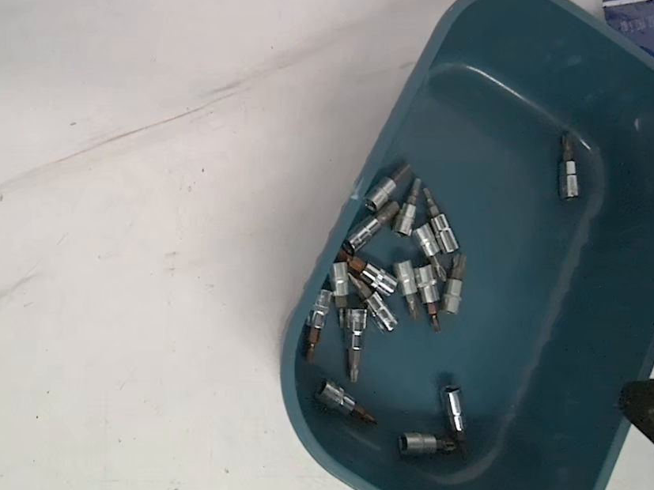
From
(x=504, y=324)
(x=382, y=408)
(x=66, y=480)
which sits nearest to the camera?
(x=66, y=480)

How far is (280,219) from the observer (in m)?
0.30

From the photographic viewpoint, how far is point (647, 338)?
0.956 feet

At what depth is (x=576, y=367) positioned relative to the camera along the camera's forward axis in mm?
318

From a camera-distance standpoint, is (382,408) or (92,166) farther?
(382,408)

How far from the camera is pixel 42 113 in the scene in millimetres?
260

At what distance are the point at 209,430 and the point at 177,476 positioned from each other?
0.090 ft

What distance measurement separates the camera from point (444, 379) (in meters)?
0.32

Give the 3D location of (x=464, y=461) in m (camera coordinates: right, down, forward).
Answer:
(0.072, 0.112, 0.317)

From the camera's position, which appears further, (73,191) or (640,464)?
(640,464)

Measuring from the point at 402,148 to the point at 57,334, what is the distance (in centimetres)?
21.6

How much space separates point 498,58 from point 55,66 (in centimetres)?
25.6

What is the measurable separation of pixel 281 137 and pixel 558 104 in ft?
0.56

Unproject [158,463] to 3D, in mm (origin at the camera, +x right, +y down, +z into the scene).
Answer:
(-89, 107, 269)

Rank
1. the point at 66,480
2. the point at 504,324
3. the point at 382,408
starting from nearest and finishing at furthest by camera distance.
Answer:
the point at 66,480 → the point at 382,408 → the point at 504,324

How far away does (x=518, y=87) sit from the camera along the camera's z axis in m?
0.35

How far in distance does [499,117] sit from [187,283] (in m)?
0.21

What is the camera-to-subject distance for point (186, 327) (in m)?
0.28

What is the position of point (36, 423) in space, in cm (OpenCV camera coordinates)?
(-14.8, 8.6, 25.1)

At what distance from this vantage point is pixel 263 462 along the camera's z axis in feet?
0.94

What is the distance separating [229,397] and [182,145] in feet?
0.43

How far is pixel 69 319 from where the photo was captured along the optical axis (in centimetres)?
25.9

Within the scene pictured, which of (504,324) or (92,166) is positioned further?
(504,324)
